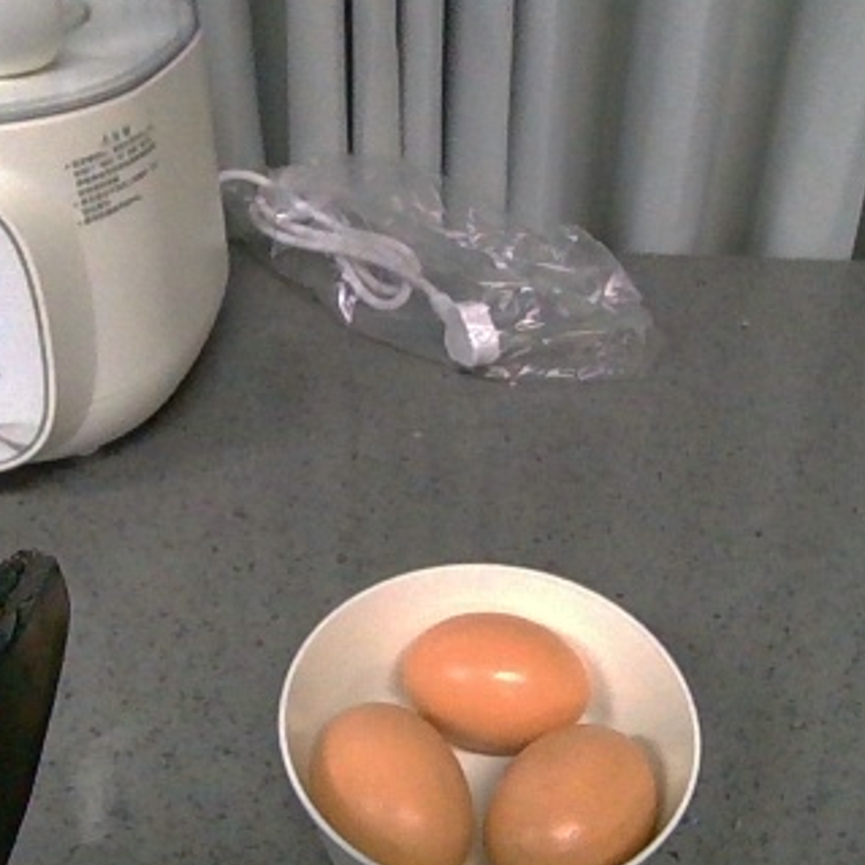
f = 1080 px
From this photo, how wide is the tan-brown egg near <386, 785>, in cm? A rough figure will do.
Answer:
Around 4 centimetres across.
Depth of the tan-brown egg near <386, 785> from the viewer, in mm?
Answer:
Maybe 289 millimetres.
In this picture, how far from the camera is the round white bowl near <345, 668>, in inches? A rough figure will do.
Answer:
Close to 13 inches.
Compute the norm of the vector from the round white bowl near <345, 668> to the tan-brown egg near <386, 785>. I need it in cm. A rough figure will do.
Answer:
My estimate is 5 centimetres.
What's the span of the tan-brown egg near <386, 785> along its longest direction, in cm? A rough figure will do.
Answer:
5 centimetres end to end.
